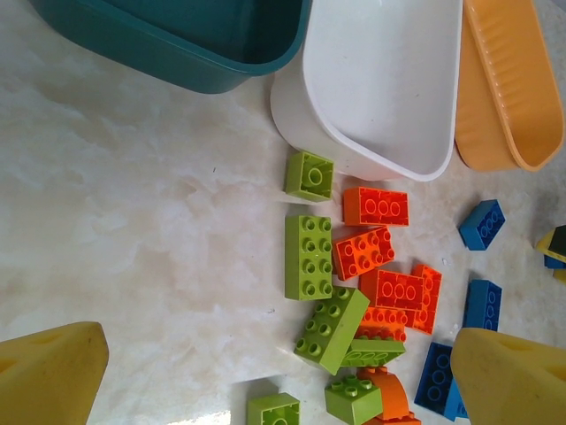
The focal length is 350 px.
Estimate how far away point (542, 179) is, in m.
0.546
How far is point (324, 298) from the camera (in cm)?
26.6
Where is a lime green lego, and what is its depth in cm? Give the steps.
Location: (331, 328)
Endpoints: (314, 363), (351, 287)
Apparent size = √((351 - 314)² + (363 - 287)²) = 85 px
Actual size ≈ 6.3 cm
Depth = focal length × actual size / apparent size = 350 × 6.3 / 85 = 25.9 cm
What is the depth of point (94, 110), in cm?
21.0
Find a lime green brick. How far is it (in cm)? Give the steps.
Location: (278, 409)
Endpoints: (248, 409), (299, 409)
Apparent size = 299 - 248 = 51 px
Actual size ≈ 3.6 cm
Depth = focal length × actual size / apparent size = 350 × 3.6 / 51 = 24.7 cm
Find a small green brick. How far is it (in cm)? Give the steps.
Location: (355, 402)
Endpoints: (325, 400), (381, 400)
Apparent size = 381 - 325 = 56 px
Actual size ≈ 4.3 cm
Depth = focal length × actual size / apparent size = 350 × 4.3 / 56 = 26.9 cm
